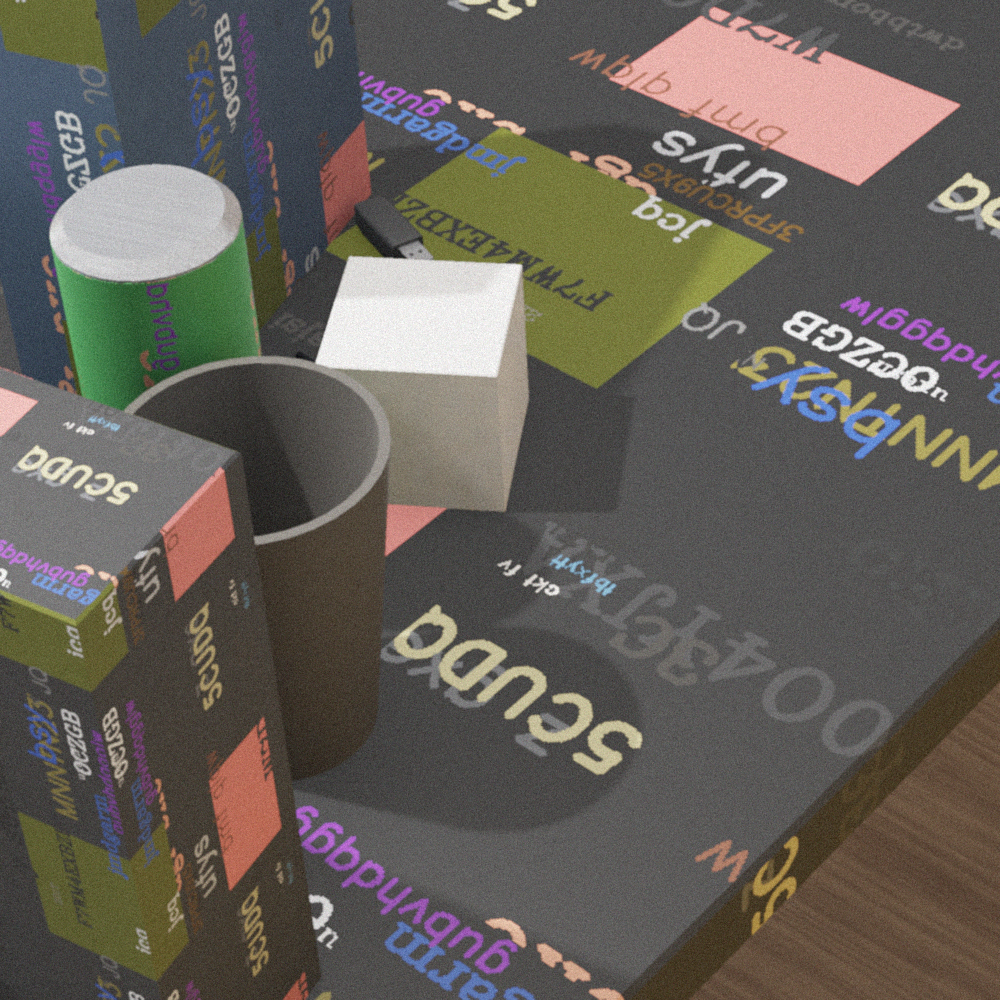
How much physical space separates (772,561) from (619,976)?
6.45 inches

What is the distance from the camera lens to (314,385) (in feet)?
2.238

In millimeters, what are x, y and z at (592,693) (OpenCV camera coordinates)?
(27, 57, 725)

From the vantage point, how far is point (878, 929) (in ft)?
5.378

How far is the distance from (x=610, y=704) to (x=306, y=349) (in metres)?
0.197

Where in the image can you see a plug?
(389, 230)

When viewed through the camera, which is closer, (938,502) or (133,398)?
(133,398)

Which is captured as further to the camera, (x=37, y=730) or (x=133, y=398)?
(x=133, y=398)

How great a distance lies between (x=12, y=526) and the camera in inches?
20.28

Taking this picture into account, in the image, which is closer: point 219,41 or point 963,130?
point 219,41

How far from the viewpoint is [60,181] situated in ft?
2.502

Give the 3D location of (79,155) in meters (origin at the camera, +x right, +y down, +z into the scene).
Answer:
(-0.127, -0.104, 0.752)

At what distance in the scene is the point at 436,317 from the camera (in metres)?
0.770

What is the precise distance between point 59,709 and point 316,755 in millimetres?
189

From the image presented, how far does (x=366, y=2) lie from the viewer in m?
1.020

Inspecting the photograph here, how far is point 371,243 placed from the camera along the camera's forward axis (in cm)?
89.3

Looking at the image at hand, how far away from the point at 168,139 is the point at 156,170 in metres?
0.071

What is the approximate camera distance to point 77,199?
27.16 inches
